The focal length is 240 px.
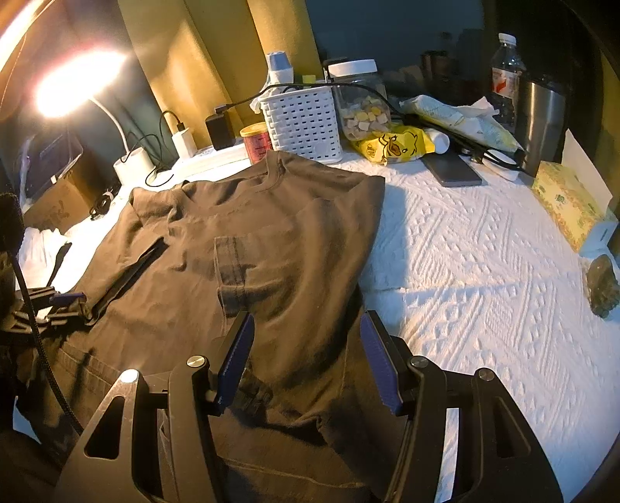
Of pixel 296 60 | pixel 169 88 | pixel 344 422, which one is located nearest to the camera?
pixel 344 422

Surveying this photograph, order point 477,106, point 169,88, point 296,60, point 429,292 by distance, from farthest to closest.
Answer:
point 169,88, point 296,60, point 477,106, point 429,292

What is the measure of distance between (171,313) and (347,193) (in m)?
0.214

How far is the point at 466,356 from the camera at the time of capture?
124 mm

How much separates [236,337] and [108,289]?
0.829 feet

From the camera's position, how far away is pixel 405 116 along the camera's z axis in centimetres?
28.7

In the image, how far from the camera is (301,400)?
12.6cm

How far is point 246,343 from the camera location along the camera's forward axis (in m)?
0.097

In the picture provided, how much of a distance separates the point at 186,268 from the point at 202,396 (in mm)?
194

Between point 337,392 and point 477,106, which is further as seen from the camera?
point 477,106

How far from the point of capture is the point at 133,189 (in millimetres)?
328

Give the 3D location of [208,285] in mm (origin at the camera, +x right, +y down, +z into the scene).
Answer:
(-92, 31, 209)

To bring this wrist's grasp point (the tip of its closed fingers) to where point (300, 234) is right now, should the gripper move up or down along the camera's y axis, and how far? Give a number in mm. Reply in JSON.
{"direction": "up", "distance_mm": 53}

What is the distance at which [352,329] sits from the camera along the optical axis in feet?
0.470

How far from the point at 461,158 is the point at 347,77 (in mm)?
198

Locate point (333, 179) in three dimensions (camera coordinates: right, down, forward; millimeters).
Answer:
(30, -84, 267)

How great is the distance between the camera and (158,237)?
273 mm

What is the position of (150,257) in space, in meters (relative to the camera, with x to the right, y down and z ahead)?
(-0.195, 0.007, 0.252)

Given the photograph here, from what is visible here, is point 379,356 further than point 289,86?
No

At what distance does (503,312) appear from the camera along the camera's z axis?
13.5cm

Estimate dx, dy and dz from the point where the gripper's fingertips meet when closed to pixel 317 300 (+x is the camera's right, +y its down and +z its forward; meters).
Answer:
(0.007, -0.003, 0.036)

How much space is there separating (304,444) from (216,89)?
49.1 centimetres

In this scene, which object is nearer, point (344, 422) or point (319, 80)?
point (344, 422)

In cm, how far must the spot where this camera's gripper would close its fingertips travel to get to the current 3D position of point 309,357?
3.0

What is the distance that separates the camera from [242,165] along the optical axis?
1.268 ft

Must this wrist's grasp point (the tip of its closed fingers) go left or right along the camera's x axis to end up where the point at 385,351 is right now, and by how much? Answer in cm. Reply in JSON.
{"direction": "right", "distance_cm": 2.8}

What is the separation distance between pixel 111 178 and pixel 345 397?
2.326ft
